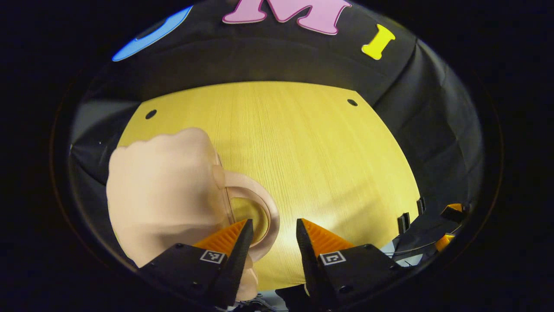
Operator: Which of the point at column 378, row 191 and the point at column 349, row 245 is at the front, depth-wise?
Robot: The point at column 349, row 245.
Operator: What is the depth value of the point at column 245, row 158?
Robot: Approximately 28.9 centimeters.
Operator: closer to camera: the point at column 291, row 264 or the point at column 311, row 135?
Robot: The point at column 291, row 264.
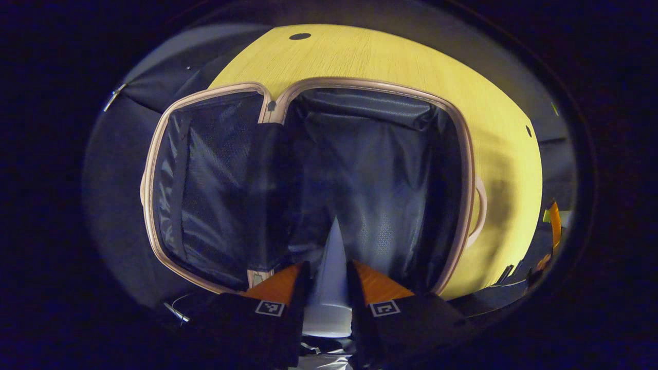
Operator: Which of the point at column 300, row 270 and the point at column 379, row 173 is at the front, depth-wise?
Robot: The point at column 300, row 270.
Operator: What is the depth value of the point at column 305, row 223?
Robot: Approximately 19.7 centimeters.
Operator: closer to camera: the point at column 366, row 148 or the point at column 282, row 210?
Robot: The point at column 282, row 210.
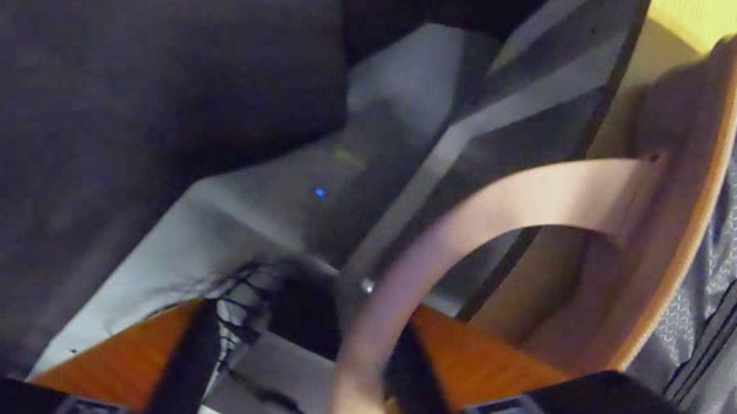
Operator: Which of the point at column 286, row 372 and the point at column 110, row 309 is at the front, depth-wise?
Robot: The point at column 286, row 372.
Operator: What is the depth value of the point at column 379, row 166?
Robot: Approximately 89.7 centimeters.
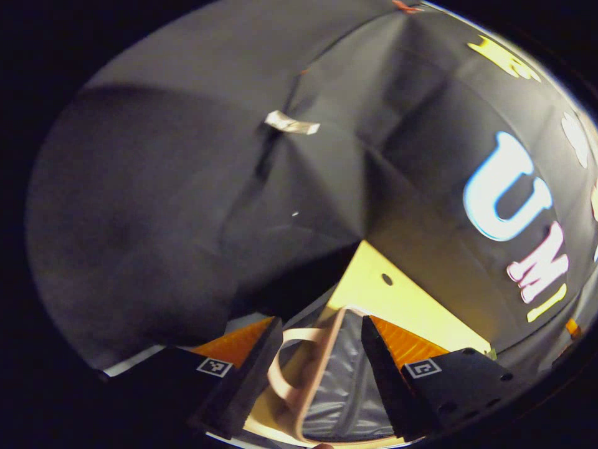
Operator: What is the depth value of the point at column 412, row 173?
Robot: Approximately 47.7 centimeters.
